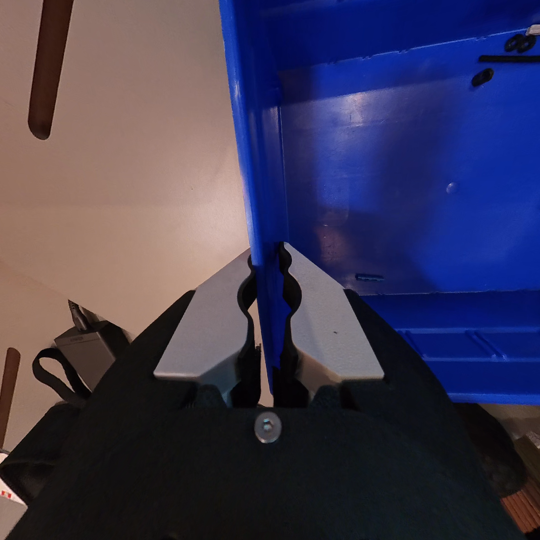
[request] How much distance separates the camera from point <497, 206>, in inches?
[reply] 7.0
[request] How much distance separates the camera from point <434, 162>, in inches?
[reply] 6.8
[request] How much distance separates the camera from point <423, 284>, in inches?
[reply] 8.2
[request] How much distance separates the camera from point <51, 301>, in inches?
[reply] 11.0
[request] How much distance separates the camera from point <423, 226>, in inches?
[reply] 7.5
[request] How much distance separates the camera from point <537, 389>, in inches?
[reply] 4.8
